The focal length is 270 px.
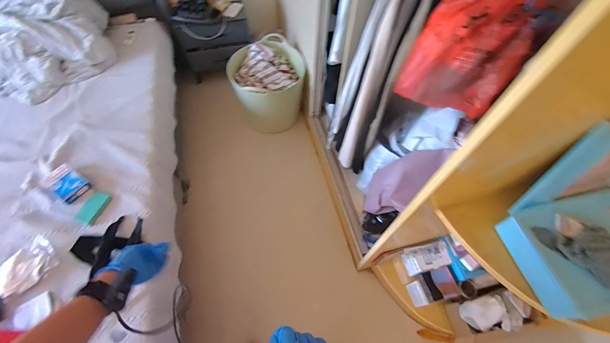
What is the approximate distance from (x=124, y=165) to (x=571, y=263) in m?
1.421

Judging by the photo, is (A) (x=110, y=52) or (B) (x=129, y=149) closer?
(B) (x=129, y=149)

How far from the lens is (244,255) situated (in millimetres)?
1559

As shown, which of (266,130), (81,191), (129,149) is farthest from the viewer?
(266,130)

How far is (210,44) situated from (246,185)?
2.954 feet

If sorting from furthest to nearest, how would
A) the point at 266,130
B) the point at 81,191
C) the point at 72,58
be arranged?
the point at 266,130
the point at 72,58
the point at 81,191

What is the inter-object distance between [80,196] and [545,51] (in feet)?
4.300

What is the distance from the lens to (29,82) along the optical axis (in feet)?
3.919

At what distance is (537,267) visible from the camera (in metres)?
0.625

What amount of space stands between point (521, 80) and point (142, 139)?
127.9cm

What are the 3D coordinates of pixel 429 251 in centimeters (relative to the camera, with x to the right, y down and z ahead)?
(49.5, 32.0, 108.1)

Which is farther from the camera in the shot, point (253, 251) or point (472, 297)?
point (253, 251)

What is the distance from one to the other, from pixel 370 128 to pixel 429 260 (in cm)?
58.6

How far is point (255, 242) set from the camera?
1.604 m

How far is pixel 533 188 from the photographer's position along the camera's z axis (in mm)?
648

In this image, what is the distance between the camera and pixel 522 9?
54.3 cm

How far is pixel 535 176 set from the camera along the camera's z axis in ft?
2.123

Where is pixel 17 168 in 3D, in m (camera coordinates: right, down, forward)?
(-1.092, -0.012, 1.034)

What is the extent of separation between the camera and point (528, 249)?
2.096ft

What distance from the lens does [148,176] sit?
1097 mm

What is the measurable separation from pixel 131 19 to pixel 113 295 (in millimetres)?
1564

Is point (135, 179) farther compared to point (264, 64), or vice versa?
point (264, 64)

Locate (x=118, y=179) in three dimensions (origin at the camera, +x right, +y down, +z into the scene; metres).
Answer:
(-0.726, 0.029, 1.061)
